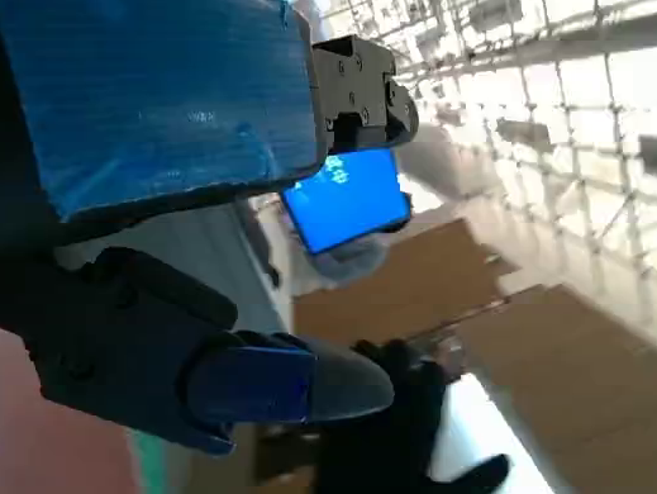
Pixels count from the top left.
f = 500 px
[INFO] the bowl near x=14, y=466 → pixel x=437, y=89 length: 545 centimeters
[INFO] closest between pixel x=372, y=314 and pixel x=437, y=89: pixel x=372, y=314
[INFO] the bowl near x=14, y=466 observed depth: 34 centimeters
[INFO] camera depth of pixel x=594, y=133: 356 centimeters
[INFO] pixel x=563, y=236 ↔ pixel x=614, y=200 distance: 77 centimeters
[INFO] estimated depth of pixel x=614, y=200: 358 centimeters
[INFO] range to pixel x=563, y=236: 431 centimeters
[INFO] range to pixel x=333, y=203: 147 centimeters
